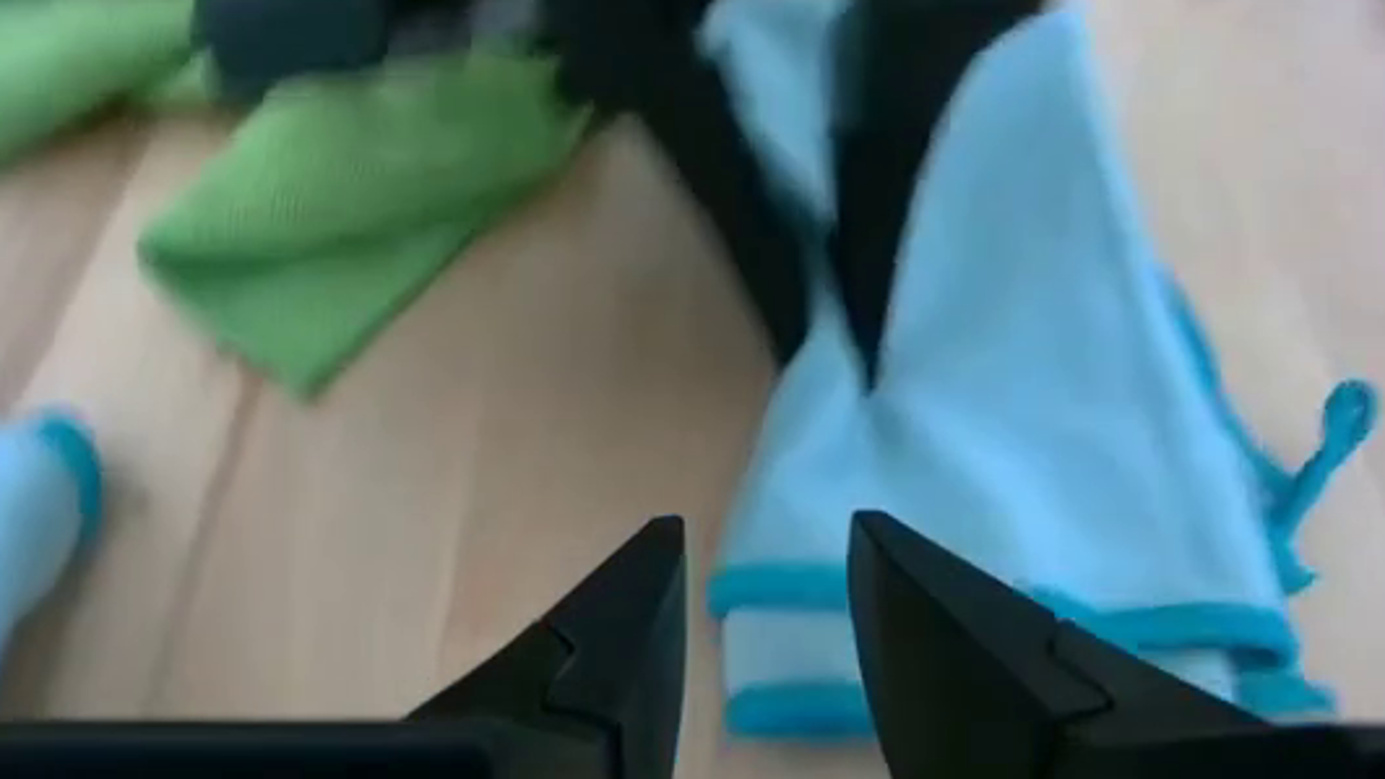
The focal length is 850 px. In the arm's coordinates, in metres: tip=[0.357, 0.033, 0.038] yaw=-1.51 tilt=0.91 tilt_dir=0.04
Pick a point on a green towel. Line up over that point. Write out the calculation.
Green towel: at (16, 24)
Spot straight below the gripper: (739, 638)
Error right in the image ≈ -0.169 m
Error up in the image ≈ 0.140 m
Image right, in the arm's axes = (cos(yaw), sin(yaw)) = (cos(-1.51), sin(-1.51)) = (0.061, -0.998)
Image up, in the arm's axes = (-sin(yaw), cos(yaw)) = (0.998, 0.061)
Move = error right × image right + error up × image up = -0.169 × (0.061, -0.998) + 0.140 × (0.998, 0.061) = (0.129, 0.177) m
New position = tip + move = (0.357, 0.033) + (0.129, 0.177) = (0.486, 0.210) m
Length of the move = √(0.129² + 0.177²) = 0.219 m
Lined up before moving (within 0.02 m)? 0.219 ≥ 0.02, so no
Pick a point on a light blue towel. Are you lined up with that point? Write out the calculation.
Light blue towel: at (1040, 436)
Spot straight below the gripper: (739, 638)
Error right in the image ≈ 0.062 m
Error up in the image ≈ 0.040 m
Image right, in the arm's axes = (cos(yaw), sin(yaw)) = (cos(-1.51), sin(-1.51)) = (0.061, -0.998)
Image up, in the arm's axes = (-sin(yaw), cos(yaw)) = (0.998, 0.061)
Move = error right × image right + error up × image up = 0.062 × (0.061, -0.998) + 0.040 × (0.998, 0.061) = (0.044, -0.059) m
New position = tip + move = (0.357, 0.033) + (0.044, -0.059) = (0.401, -0.026) m
Length of the move = √(0.044² + (-0.059)²) = 0.074 m
Lined up (within 0.02 m)? 0.074 ≥ 0.02, so no
